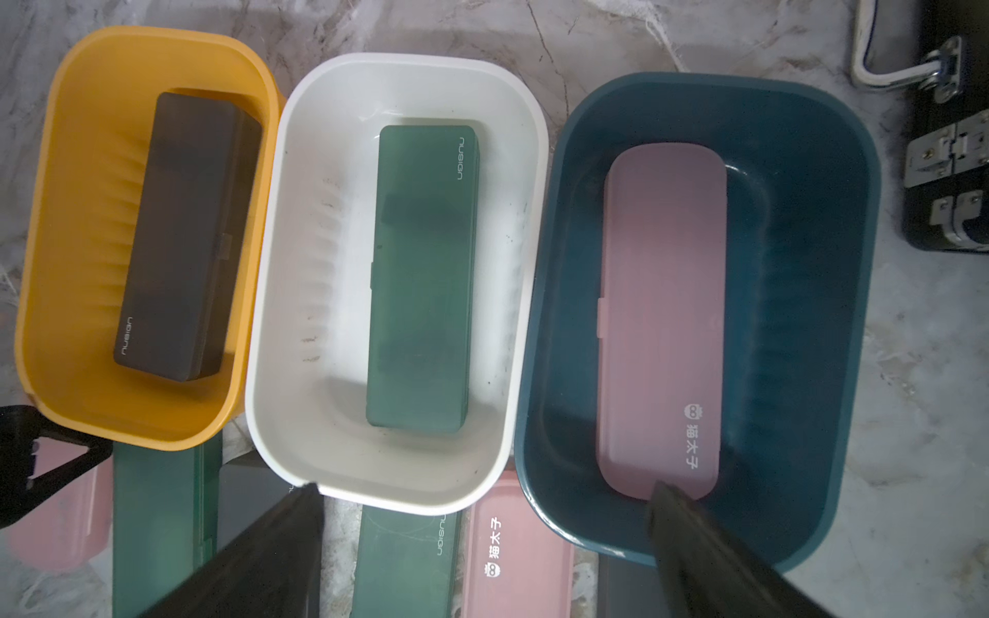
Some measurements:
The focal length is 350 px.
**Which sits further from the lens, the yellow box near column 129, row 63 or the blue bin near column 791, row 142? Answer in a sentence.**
The yellow box is the more distant one.

